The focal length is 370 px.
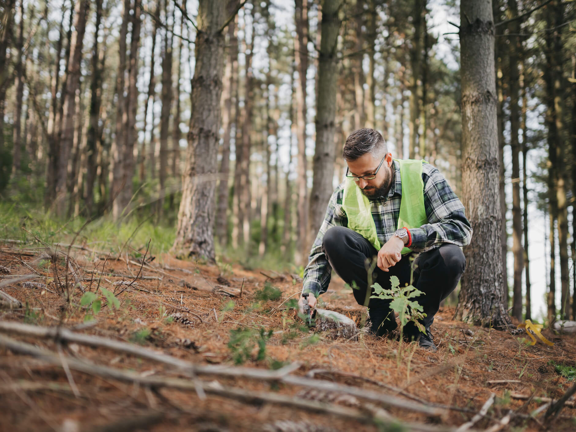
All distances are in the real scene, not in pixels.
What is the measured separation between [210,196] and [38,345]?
3.96m

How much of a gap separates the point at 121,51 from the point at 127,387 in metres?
11.5

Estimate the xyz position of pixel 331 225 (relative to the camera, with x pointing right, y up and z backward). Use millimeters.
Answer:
(351, -78, -2991)

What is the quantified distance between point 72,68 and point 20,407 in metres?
8.91

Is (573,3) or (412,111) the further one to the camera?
(412,111)

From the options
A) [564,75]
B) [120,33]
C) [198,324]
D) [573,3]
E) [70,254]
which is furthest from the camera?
[120,33]

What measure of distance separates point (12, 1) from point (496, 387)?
13.1 feet

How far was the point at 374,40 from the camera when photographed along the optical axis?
404 inches

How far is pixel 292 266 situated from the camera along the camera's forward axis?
6.63 m

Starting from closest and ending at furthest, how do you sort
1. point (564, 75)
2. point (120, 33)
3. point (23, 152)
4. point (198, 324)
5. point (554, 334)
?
point (198, 324) < point (554, 334) < point (564, 75) < point (120, 33) < point (23, 152)

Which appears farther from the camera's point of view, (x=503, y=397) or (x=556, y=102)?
(x=556, y=102)

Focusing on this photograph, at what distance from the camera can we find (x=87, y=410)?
1.10m

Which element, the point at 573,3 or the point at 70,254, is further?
the point at 573,3

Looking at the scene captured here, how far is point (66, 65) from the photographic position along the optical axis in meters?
9.92

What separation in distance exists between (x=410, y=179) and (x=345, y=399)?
1.78 metres

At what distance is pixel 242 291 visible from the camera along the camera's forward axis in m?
3.46

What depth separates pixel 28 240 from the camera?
140 inches

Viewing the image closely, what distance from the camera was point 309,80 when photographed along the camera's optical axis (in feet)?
48.4

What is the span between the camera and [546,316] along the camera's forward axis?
20.0ft

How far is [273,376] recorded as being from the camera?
3.89ft

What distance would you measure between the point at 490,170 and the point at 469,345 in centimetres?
202

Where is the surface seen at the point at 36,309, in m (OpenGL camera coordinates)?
(-1.26, -0.47, -1.86)

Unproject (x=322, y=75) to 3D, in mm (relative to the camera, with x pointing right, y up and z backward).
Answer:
(571, 2333, -6118)
